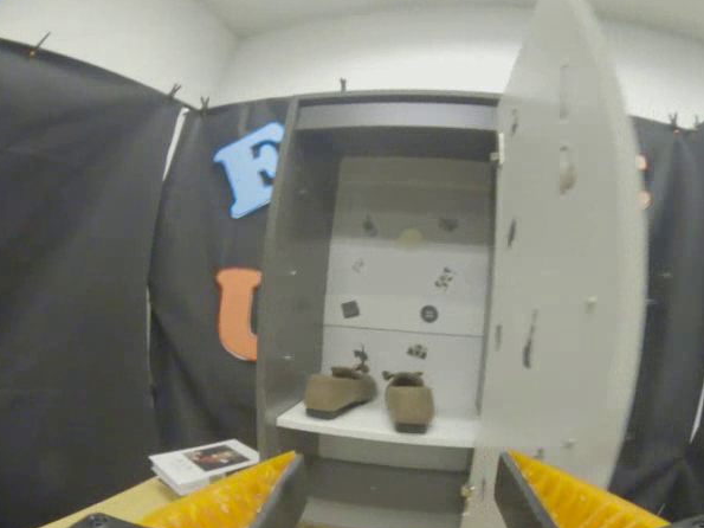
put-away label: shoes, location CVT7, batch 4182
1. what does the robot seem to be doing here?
probably handling shoes in a cabinet
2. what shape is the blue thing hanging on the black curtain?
it's shaped like a capital letter f.
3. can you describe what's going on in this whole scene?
a tall grey cabinet stands open in front of black curtains, with a pair of brown shoes on a white shelf inside. big foam-looking letters hang on the curtain to the left, and there's a white book or booklet on a table below them. two yellow gripper fingers poke in at the bottom.
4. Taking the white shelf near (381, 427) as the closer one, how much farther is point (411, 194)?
11.0 inches
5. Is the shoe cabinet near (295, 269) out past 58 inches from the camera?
No
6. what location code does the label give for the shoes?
CVT7
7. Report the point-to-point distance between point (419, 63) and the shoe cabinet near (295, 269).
51.5 inches
